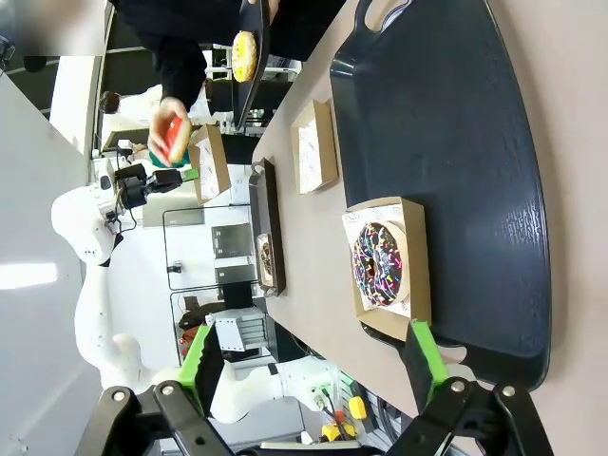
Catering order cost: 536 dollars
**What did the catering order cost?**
The catering order cost 536 dollars.

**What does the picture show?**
A robot gripper with green-lined fingers faces a table holding a black tray and a boxed chocolate donut with sprinkles, while a person and white robot arms are in the background.

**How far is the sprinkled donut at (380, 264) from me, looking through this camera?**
~36 cm

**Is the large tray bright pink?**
No, the large tray is black.

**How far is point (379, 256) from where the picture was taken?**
~36 cm

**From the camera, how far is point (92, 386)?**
~288 cm

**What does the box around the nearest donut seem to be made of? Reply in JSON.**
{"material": "cardboard"}

